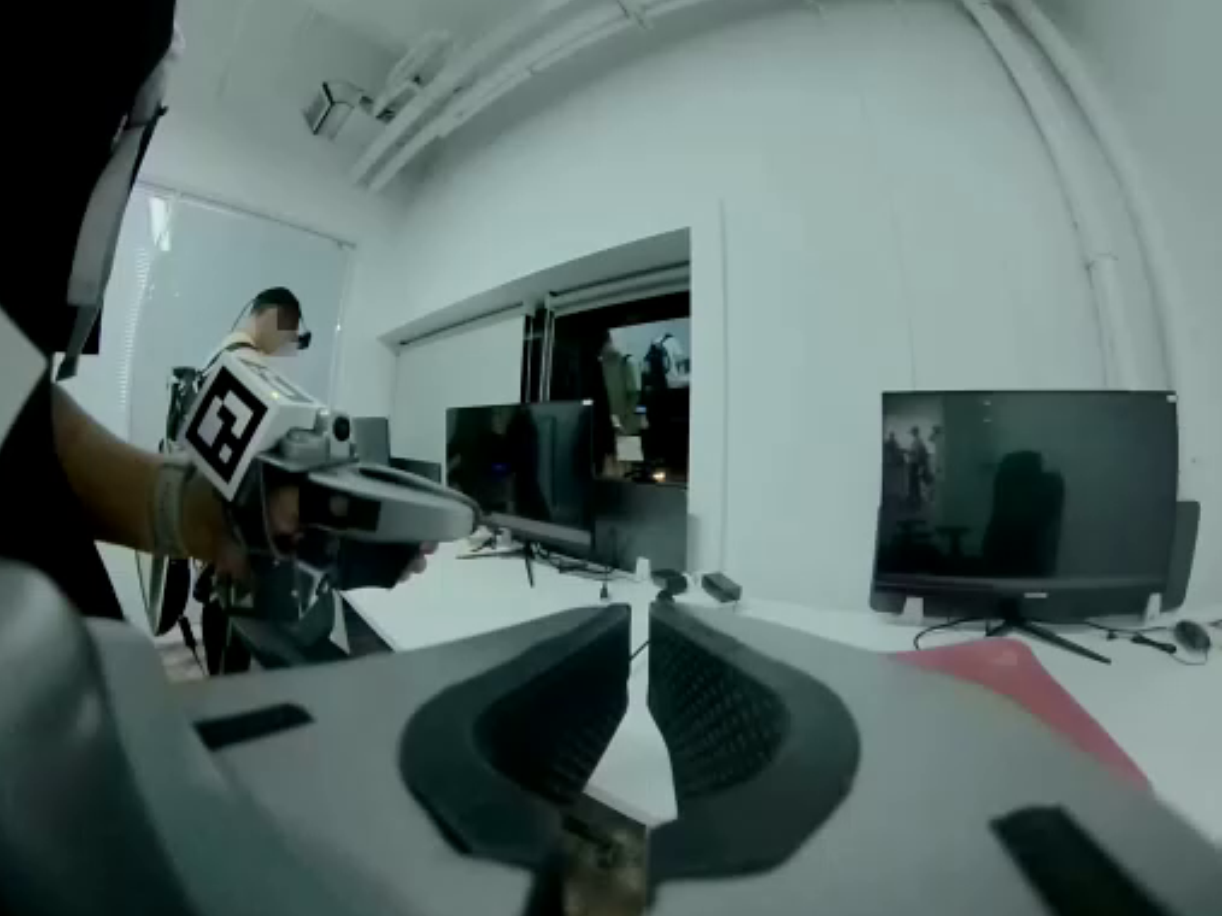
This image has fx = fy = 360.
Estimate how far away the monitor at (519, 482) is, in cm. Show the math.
Physical size ≈ 35.8 cm
Endpoints: (519, 406), (519, 536)
Apparent size = 536 − 406 = 130 px
Depth = focal length × physical size ÷ apparent size = 360 × 35.8 ÷ 130 = 99.1 cm
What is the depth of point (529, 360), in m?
1.569
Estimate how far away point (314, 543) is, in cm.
18.0
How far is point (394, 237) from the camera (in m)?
2.063
